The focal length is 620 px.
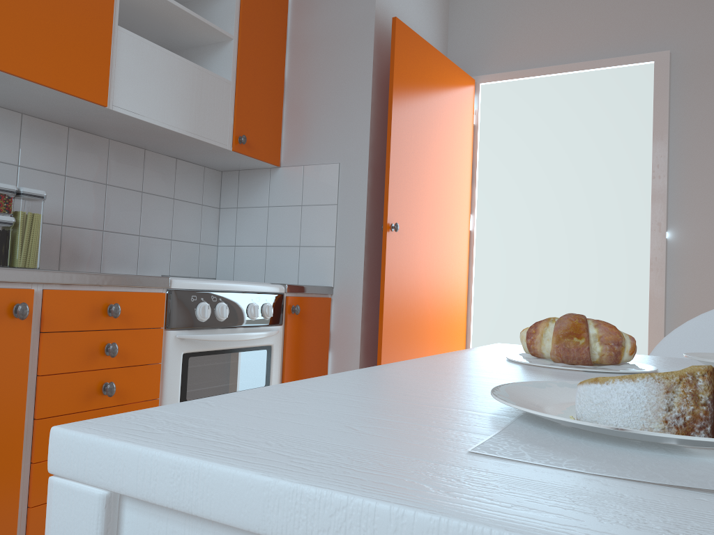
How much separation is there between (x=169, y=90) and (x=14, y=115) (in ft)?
1.74

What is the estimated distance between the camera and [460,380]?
1.78 ft

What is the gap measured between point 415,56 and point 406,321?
1.19 meters

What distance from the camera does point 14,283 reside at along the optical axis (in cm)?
144

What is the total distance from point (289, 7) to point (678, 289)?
7.38 ft

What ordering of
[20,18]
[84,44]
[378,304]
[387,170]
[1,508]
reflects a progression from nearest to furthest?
[1,508]
[20,18]
[84,44]
[387,170]
[378,304]

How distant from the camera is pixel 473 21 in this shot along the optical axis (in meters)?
3.44

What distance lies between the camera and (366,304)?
267cm

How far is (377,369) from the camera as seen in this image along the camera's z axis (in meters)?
0.59

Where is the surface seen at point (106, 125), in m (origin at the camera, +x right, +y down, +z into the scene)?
(-0.85, -0.50, 2.27)

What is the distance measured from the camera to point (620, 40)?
3.06m

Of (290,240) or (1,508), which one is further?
(290,240)

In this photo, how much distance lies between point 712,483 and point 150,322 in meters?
1.69

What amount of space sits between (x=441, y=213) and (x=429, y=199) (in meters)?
0.14

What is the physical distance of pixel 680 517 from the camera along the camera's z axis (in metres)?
0.22

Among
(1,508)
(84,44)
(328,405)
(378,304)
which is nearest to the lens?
(328,405)

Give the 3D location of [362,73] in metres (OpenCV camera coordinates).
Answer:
(0.10, -0.82, 2.71)

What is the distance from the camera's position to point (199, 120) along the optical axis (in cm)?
242

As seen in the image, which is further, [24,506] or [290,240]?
[290,240]

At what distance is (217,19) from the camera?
8.69ft

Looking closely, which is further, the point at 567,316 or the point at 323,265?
the point at 323,265

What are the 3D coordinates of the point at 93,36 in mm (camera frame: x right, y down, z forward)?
(-784, -717, 1974)

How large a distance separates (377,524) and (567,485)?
0.08m
